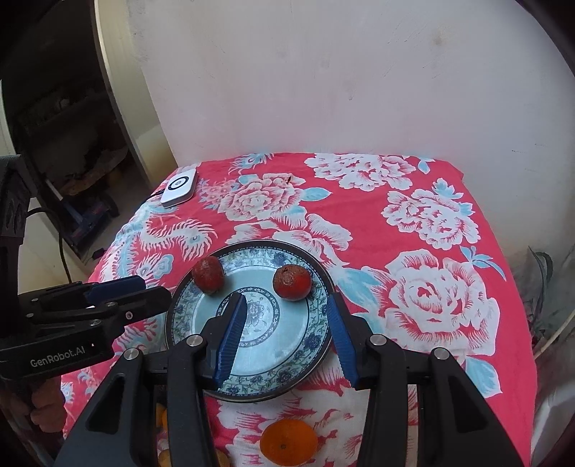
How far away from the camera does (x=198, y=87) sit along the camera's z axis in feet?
0.98

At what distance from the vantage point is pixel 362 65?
23.6 centimetres

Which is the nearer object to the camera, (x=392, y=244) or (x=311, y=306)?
(x=311, y=306)

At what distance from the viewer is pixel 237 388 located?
129 millimetres

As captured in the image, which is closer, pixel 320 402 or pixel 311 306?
pixel 320 402

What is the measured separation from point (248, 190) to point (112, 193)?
2.46m

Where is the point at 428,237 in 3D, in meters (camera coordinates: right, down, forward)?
(0.151, -0.005, 0.205)

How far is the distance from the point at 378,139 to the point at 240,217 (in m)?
0.26

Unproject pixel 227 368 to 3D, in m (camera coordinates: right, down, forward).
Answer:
(-0.023, 0.048, 0.072)

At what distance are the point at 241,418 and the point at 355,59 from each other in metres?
0.43

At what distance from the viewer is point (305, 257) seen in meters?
0.19

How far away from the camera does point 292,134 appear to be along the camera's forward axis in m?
0.35

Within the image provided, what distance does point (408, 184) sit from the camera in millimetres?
274

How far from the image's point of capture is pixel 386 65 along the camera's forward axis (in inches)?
8.85

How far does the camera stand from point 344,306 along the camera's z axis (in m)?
0.10

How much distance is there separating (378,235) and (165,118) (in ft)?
1.46

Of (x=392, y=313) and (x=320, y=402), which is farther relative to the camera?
(x=392, y=313)
